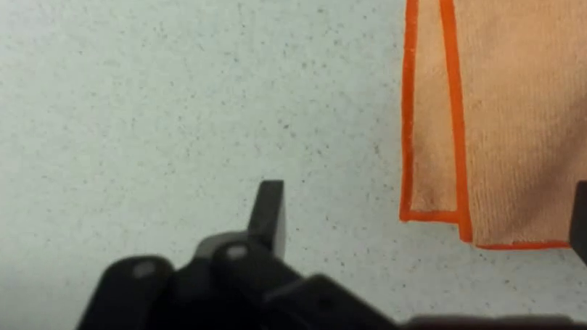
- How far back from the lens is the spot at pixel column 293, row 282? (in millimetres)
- 101 mm
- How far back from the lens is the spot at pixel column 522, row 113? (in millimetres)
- 234 mm
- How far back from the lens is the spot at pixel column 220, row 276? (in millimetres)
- 112 mm
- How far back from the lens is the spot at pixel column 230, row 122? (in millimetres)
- 296 mm
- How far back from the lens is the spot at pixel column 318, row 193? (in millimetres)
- 292 mm
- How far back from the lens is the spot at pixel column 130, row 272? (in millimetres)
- 110 mm
